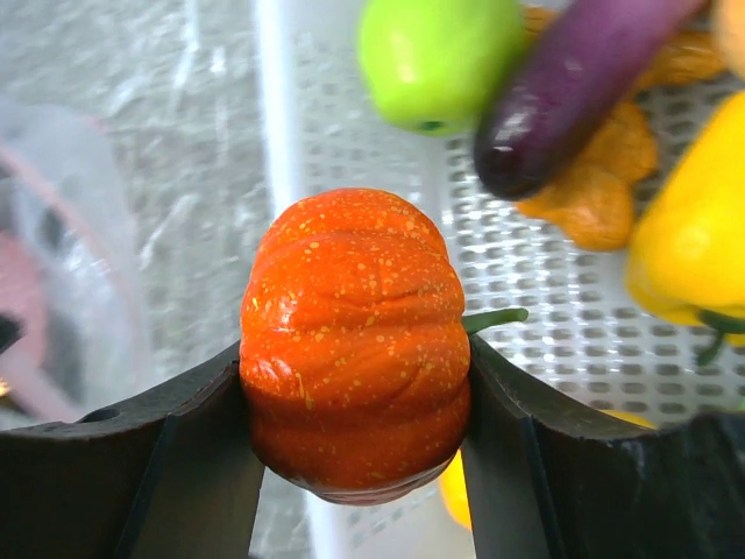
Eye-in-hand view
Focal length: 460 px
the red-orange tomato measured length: 7.7 cm.
